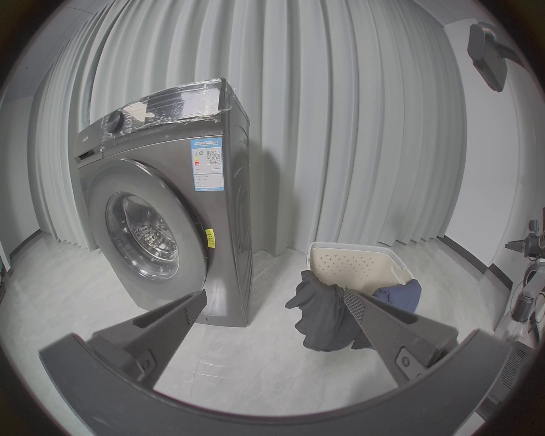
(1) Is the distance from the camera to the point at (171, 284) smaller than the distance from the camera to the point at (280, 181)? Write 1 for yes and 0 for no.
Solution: 1
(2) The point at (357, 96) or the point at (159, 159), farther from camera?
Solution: Farther: the point at (357, 96)
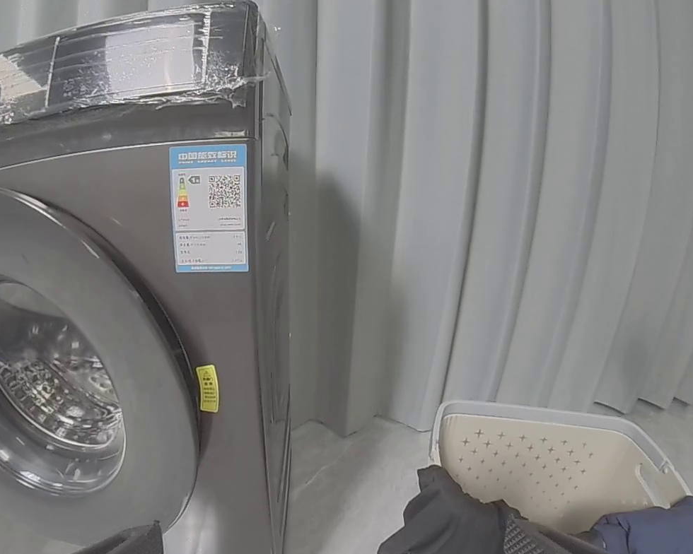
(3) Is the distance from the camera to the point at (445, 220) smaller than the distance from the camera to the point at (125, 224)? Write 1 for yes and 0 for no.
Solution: 0
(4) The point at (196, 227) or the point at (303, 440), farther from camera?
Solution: Farther: the point at (303, 440)
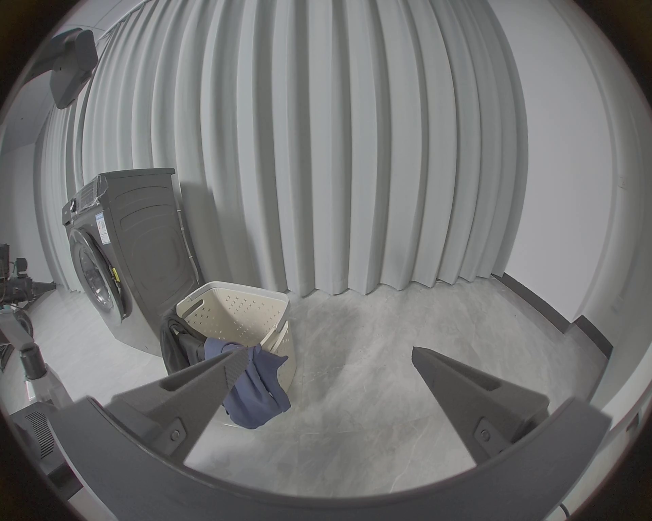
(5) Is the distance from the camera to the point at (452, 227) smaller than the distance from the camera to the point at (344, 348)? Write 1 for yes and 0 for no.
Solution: 0
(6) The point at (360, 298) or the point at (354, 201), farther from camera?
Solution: Farther: the point at (360, 298)
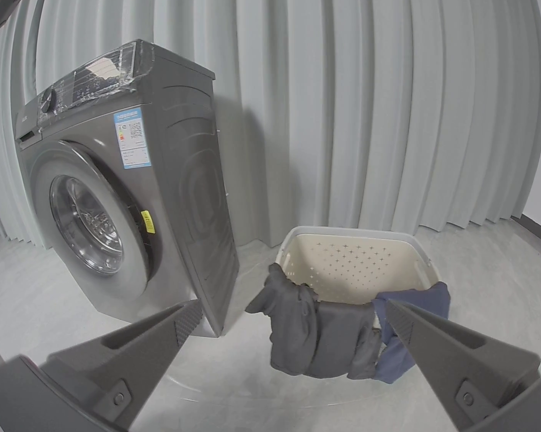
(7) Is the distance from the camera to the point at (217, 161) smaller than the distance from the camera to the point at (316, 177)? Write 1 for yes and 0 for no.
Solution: 1
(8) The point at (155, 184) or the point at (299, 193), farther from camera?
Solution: Farther: the point at (299, 193)
